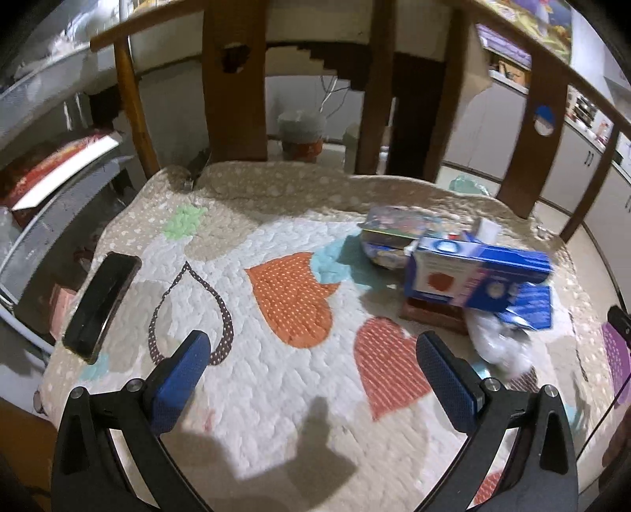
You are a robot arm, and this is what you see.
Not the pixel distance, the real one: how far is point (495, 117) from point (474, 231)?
1464 millimeters.
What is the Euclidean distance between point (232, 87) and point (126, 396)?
339 millimeters.
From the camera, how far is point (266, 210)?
348 millimeters.
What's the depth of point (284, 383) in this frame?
189 millimeters.
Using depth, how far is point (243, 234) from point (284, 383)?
202 millimeters.
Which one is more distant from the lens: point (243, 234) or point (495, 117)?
Point (495, 117).
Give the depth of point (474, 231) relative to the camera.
286 millimeters.
